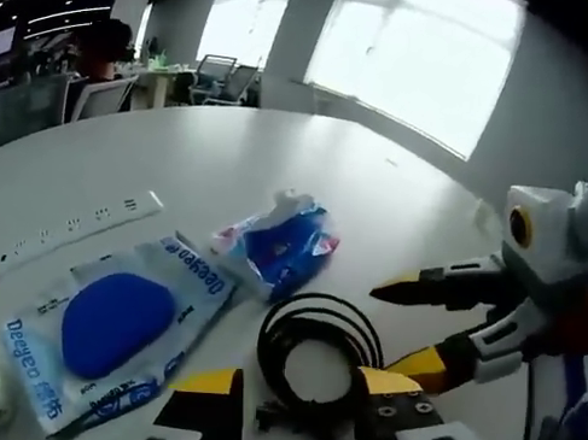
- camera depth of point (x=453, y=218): 551 millimetres
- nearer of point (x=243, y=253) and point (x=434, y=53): point (x=243, y=253)
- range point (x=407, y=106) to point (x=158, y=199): 1956 millimetres
